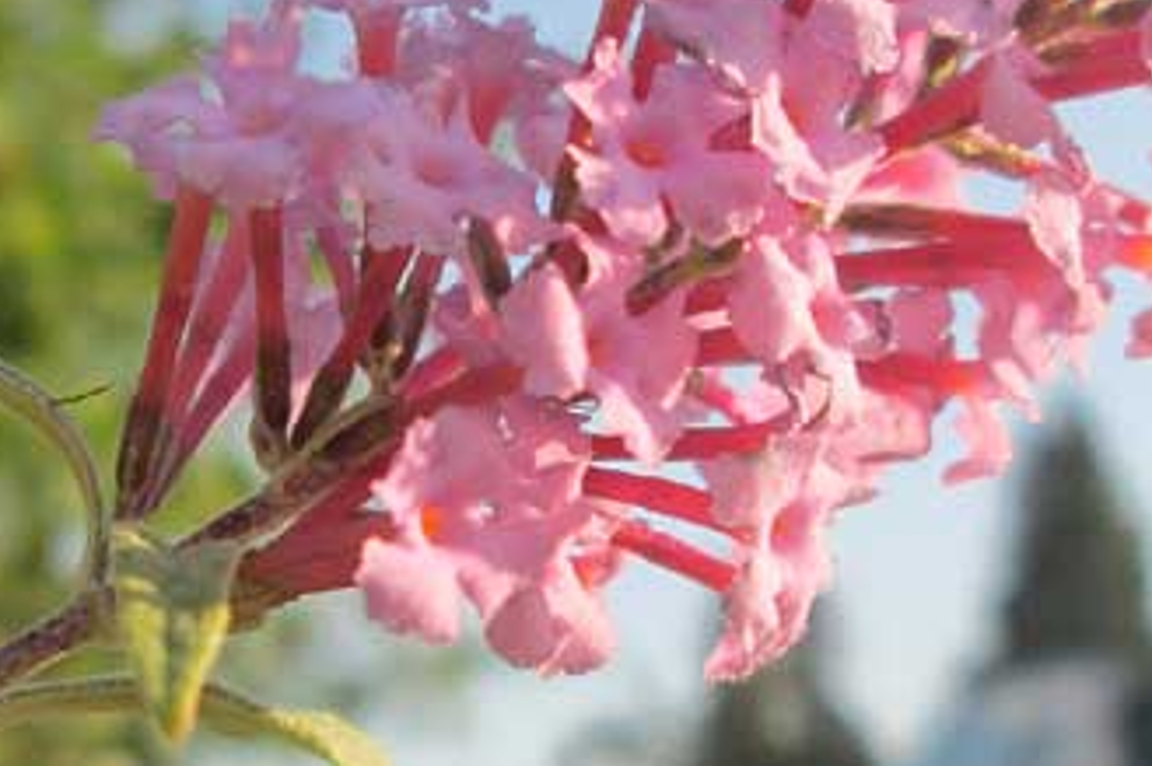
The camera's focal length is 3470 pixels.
The scene depth at the green leaf at (173, 620) is 7.7 inches.
The surface at (926, 131) lies at a distance from the green leaf at (173, 620) of about 2.6 inches.
The surface at (926, 131) sits 9.2 inches from the camera.
The distance of the surface at (369, 389) from the surface at (470, 561) is about 0.8 inches.
Along the camera's viewing axis, the surface at (369, 389) is 8.8 inches out.
The camera is separated from the surface at (470, 561) by 8.3 inches.
The distance between the lens and the surface at (187, 113) is 8.8 inches.
